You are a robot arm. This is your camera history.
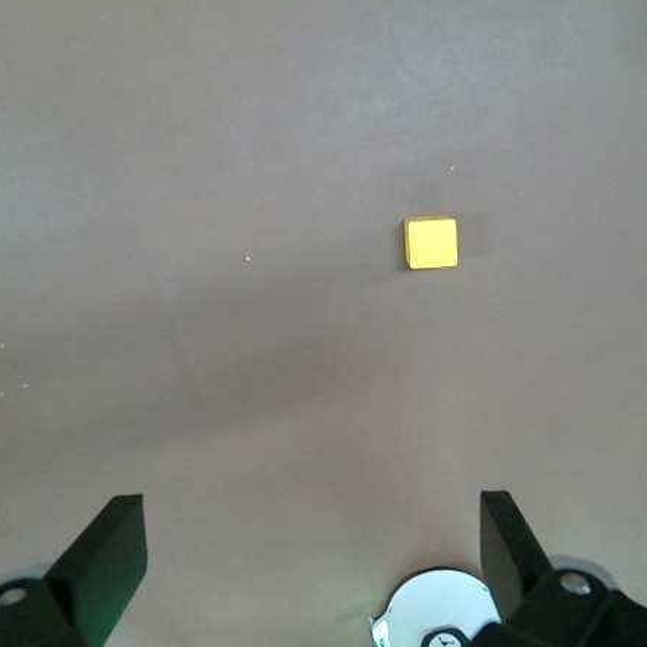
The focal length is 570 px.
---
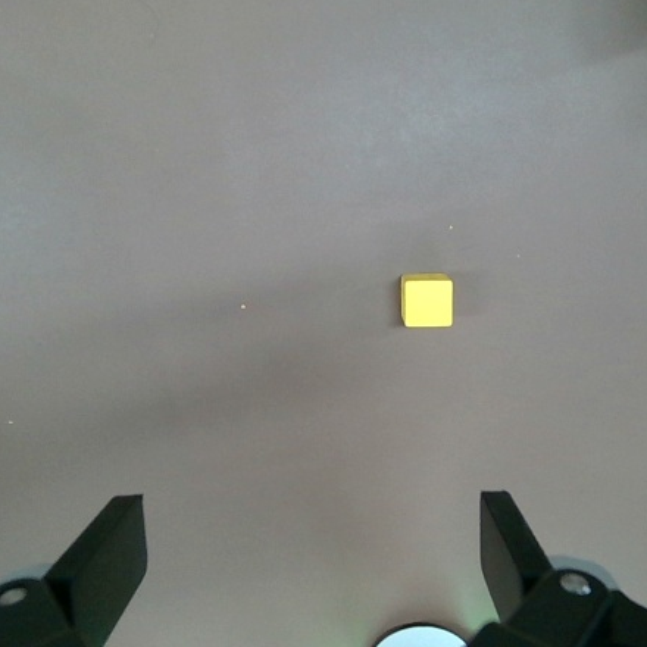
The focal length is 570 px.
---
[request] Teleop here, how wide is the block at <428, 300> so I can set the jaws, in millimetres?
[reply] 55
